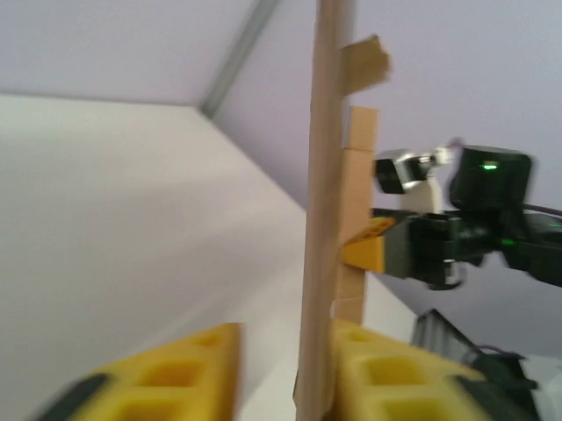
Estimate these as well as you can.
Input: As seen in the photo, which lies farther from the camera: the spot at (39, 253) or the spot at (458, 102)?
Output: When the spot at (39, 253) and the spot at (458, 102) are compared by camera distance, the farther is the spot at (458, 102).
Input: The spot at (552, 252) and the spot at (57, 172): distance?
Output: The distance from the spot at (552, 252) to the spot at (57, 172) is 22.5 inches.
Input: Range to the spot at (428, 268)?
Output: From the lens, the spot at (428, 268) is about 13.6 inches away.
Input: Now determine: the spot at (552, 252) or the spot at (554, 332), which is farther from the camera?
Output: Of the spot at (552, 252) and the spot at (554, 332), the camera is farther from the spot at (554, 332).
Input: distance camera the spot at (57, 172)
Output: By my estimate, the spot at (57, 172) is 17.2 inches from the camera.
Input: What's the depth of the spot at (551, 328) in this frame?
Output: From where the picture was taken, the spot at (551, 328) is about 26.5 inches away.
